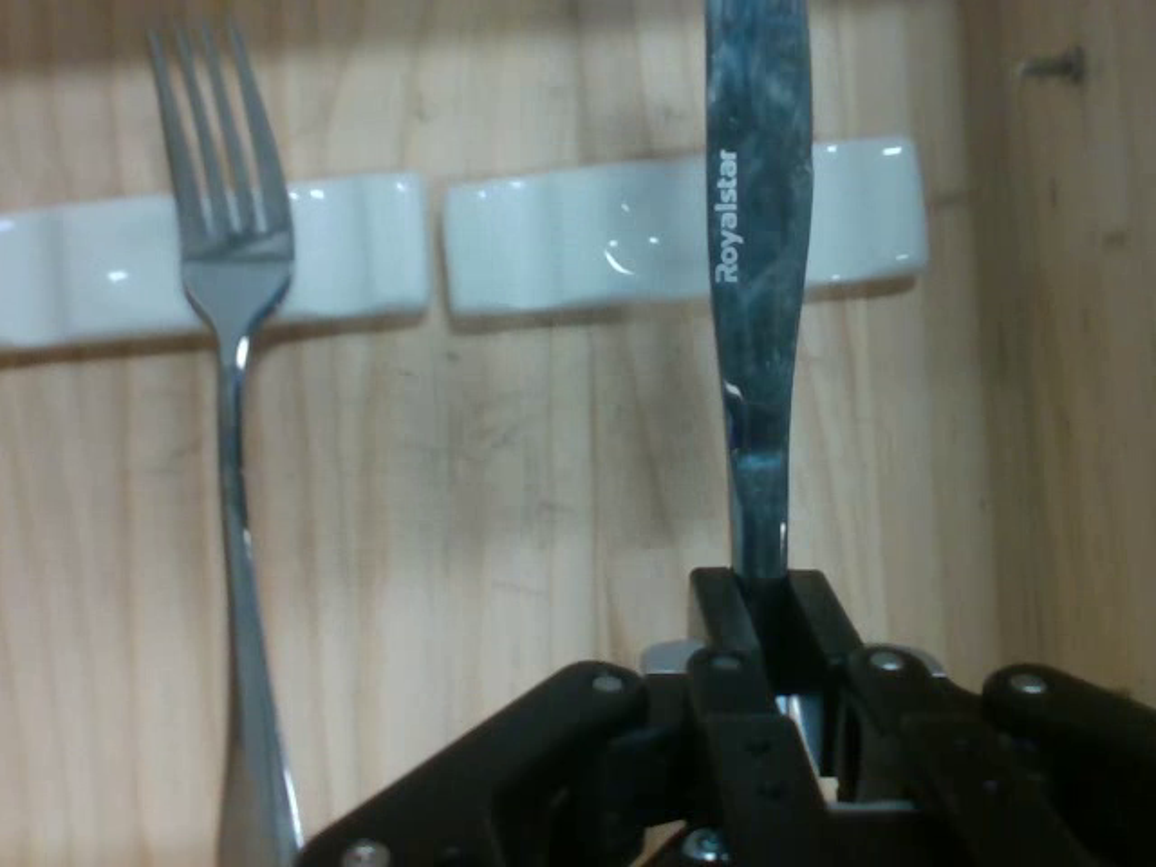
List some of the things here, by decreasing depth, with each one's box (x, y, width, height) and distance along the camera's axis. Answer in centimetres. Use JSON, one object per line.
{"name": "white ceramic cutlery rest", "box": [0, 173, 430, 174], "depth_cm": 27.0}
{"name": "silver fork", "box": [150, 23, 152, 844], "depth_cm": 26.7}
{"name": "white ceramic cutlery rest", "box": [444, 137, 484, 179], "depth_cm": 26.7}
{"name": "metal screw", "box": [1015, 45, 72, 40], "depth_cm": 23.1}
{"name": "metal screw", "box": [871, 650, 34, 22], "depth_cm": 14.1}
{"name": "metal screw", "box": [592, 672, 31, 22], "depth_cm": 13.4}
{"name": "metal screw", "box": [1010, 672, 38, 23], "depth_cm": 13.3}

